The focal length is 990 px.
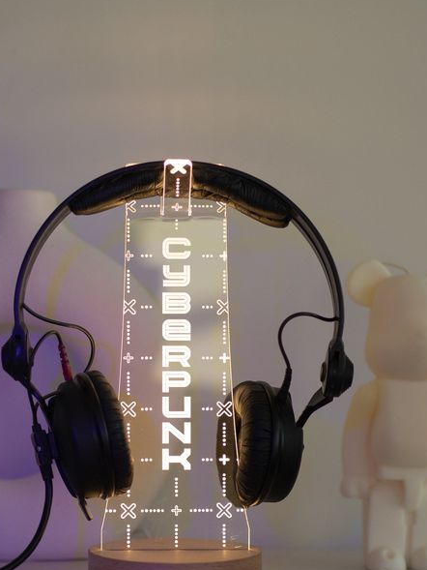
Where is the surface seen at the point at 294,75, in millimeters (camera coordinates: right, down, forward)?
(93, -242, 1171)

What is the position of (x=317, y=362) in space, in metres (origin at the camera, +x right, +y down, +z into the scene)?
(0.12, 0.09, 1.12)

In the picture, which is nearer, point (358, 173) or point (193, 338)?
point (193, 338)

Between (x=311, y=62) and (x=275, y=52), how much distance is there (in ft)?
0.14

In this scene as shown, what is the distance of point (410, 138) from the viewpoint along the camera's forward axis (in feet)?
3.86

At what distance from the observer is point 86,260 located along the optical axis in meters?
1.01

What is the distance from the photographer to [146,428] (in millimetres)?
825

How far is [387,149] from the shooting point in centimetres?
117

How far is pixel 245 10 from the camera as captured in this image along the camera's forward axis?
1170 millimetres

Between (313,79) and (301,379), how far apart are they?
348 mm

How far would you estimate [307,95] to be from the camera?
1170 millimetres

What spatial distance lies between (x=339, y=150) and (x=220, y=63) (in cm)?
17

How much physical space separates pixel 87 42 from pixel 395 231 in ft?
1.36

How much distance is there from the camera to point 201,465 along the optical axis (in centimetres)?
81

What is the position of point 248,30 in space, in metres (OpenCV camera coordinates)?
(0.04, -0.29, 1.17)

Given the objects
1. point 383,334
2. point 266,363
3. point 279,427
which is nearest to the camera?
point 279,427

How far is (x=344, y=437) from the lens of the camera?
958 mm

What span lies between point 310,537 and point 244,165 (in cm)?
43

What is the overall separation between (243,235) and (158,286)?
1.00 feet

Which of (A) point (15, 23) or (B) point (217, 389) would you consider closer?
(B) point (217, 389)

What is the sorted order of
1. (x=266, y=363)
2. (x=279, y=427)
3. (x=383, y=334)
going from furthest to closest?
(x=266, y=363), (x=383, y=334), (x=279, y=427)

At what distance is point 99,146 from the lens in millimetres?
1138

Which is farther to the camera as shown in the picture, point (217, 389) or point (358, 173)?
point (358, 173)
